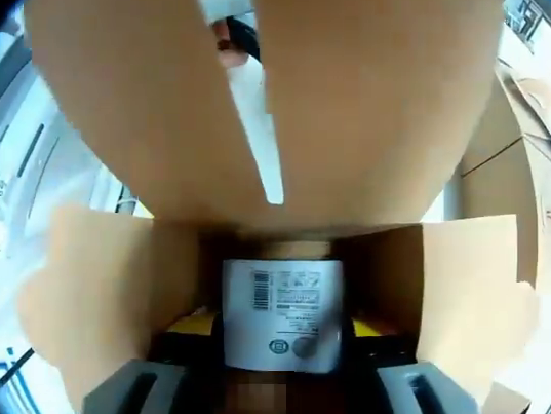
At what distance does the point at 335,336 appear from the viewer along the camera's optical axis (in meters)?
0.077

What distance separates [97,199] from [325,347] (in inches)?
12.77

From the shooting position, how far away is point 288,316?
8.1 centimetres

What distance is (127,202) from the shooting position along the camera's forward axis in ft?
0.862

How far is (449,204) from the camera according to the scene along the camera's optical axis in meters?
0.134

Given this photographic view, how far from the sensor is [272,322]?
0.266ft

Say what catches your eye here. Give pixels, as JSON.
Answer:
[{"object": "open box", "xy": [360, 89]}, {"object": "barcode", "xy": [262, 290]}]

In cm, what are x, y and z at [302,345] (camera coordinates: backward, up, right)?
(-7.6, -5.8, 1.1)

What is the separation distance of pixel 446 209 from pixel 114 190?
0.401 m

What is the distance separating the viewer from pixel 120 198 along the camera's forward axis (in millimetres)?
263

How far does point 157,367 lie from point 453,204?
0.695 ft

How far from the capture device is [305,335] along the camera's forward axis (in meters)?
0.078

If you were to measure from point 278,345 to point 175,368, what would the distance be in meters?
0.043

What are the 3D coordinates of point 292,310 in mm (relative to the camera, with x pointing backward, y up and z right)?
(-83, -43, 7)

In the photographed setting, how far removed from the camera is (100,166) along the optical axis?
0.780 ft
